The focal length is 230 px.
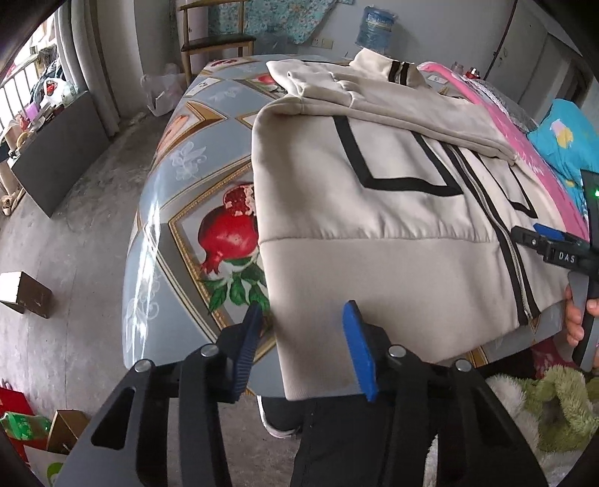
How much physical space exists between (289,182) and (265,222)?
0.044 metres

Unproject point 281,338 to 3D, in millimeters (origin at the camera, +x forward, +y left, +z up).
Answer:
(119, 10, -47)

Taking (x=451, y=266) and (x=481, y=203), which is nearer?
(x=451, y=266)

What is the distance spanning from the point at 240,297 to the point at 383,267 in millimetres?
90

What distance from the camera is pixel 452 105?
0.336 m

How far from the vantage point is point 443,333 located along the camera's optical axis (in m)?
0.122

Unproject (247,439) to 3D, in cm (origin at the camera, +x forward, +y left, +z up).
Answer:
(42.3, 13.2, -47.0)

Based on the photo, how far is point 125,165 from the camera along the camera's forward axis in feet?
2.633

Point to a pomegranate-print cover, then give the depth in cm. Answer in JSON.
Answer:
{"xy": [228, 232], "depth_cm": 15.0}

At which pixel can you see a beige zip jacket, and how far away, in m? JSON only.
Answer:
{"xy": [374, 195], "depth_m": 0.171}

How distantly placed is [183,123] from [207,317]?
239 mm

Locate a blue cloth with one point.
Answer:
[565, 138]

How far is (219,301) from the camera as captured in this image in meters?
0.128

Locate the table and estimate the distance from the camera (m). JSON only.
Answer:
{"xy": [179, 209], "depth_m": 0.157}

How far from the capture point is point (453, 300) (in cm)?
13.3

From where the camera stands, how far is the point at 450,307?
0.130 metres

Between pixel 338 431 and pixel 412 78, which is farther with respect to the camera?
pixel 412 78

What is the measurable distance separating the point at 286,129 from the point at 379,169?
0.099 m

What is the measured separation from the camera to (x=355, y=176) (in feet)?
0.599

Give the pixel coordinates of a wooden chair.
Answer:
(217, 41)

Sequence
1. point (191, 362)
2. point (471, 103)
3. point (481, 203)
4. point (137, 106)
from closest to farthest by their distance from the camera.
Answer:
1. point (191, 362)
2. point (481, 203)
3. point (471, 103)
4. point (137, 106)

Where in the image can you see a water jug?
(376,26)

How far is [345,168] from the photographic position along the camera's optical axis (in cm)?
18.7
